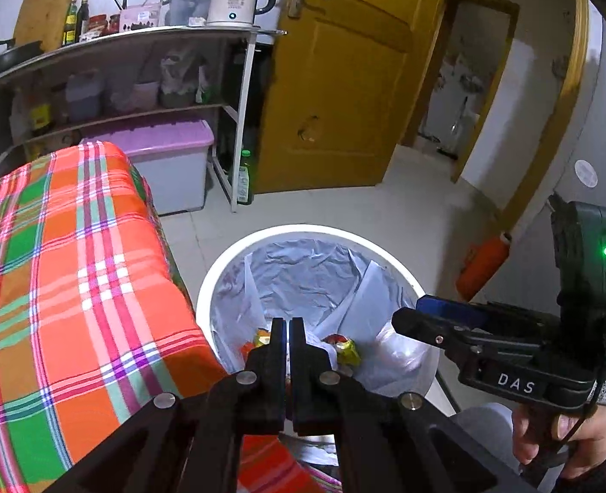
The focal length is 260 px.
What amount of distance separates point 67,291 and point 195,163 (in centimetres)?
82.6

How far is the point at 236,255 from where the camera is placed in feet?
0.88

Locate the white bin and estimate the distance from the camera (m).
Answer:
(223, 265), 0.252 m

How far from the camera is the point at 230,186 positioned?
1072 mm

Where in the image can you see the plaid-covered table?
(56,278)

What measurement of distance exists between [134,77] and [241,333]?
1.19 meters

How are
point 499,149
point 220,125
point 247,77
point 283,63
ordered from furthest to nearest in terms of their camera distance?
point 499,149
point 220,125
point 283,63
point 247,77

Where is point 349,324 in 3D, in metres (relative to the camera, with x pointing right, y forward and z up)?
(0.065, 0.352, -0.107)

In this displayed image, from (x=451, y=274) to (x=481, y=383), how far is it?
1210 mm

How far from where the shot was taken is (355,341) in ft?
1.13

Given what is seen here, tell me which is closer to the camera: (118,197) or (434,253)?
(118,197)

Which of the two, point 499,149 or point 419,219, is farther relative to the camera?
point 499,149

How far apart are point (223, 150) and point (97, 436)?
1249 millimetres

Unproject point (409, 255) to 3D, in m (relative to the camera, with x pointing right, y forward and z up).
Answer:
(0.490, 1.148, -0.037)

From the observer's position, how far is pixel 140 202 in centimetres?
24.3

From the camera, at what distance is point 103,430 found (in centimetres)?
8.5

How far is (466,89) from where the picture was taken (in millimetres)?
2424

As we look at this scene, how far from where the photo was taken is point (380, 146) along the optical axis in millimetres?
1352

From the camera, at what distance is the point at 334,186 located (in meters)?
1.39
